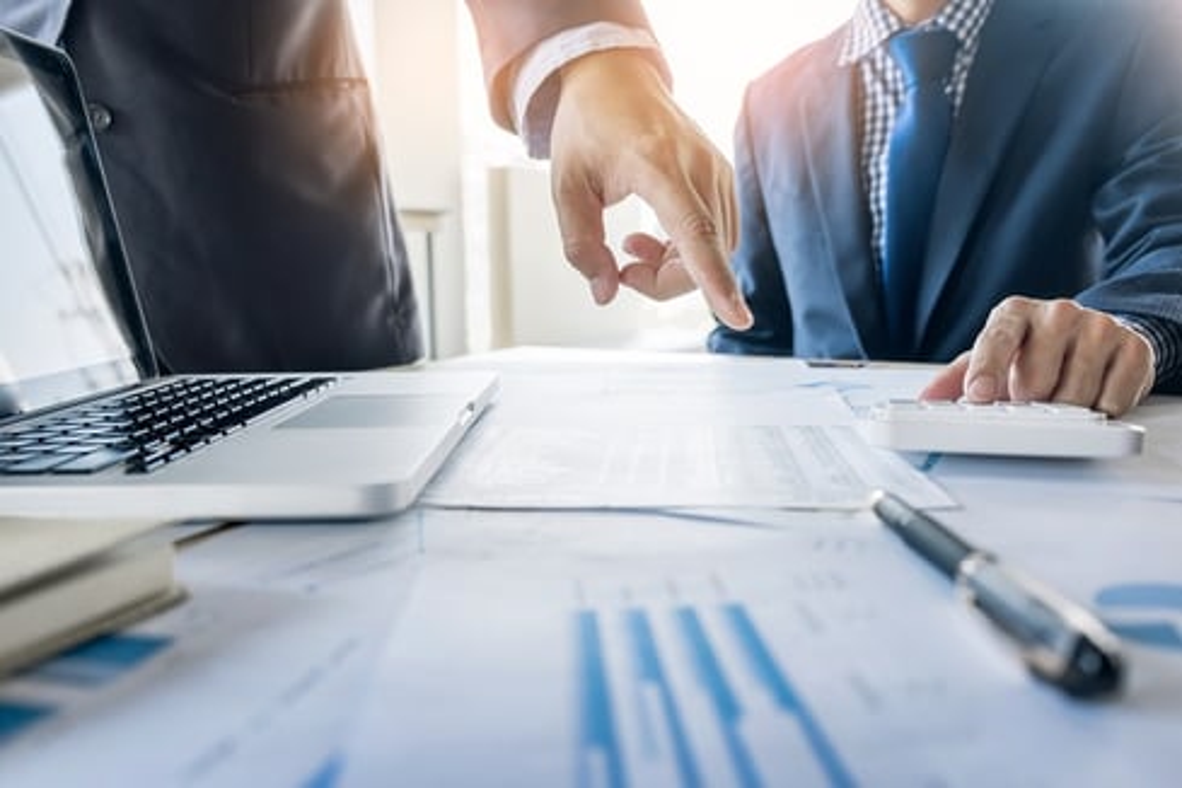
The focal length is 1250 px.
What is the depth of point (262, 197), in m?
0.88
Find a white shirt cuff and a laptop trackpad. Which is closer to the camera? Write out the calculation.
White shirt cuff: pixel (547, 71), depth ≈ 80.3 cm
Laptop trackpad: pixel (378, 412), depth ≈ 58.7 cm
Depths: 58.7 < 80.3
Answer: laptop trackpad
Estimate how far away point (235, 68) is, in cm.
86.3
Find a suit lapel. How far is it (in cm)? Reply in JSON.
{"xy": [842, 194], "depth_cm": 121.4}
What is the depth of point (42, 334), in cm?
61.7
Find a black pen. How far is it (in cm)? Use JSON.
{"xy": [1016, 605], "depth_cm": 37.1}
